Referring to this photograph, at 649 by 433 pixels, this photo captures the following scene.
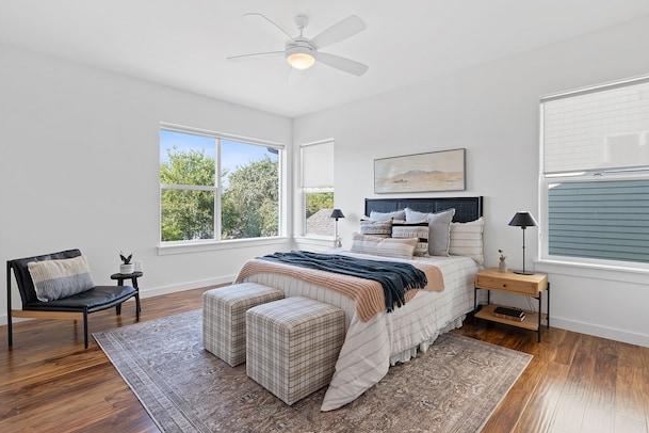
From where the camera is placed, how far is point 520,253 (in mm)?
3433

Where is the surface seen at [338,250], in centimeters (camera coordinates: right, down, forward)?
(18, 43, 414)

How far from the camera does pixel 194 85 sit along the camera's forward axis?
14.3 ft

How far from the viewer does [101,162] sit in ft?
12.8

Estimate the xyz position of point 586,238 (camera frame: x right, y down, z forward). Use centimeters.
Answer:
(258, 22, 316)

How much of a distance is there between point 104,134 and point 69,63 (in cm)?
80

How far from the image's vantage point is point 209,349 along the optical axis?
268 centimetres

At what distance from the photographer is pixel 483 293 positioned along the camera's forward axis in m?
3.57

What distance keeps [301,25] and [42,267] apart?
3.12m

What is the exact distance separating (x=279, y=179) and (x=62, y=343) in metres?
3.92

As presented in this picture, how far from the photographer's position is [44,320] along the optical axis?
3.45 metres

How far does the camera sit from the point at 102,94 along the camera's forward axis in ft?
12.7

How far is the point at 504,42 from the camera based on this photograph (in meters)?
3.18

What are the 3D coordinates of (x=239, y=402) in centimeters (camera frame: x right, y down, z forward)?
(-53, 115, 199)

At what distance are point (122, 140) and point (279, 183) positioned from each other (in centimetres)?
262

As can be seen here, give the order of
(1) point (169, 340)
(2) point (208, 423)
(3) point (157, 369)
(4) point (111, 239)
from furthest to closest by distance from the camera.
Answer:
(4) point (111, 239), (1) point (169, 340), (3) point (157, 369), (2) point (208, 423)

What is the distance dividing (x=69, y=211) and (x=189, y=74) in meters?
2.11

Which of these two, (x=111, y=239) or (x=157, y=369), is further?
(x=111, y=239)

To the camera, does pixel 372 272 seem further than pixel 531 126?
No

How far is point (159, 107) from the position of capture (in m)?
4.33

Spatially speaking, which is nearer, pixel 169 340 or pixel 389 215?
pixel 169 340

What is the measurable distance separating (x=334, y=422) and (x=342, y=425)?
50 mm

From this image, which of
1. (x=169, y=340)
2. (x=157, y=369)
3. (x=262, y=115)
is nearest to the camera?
(x=157, y=369)
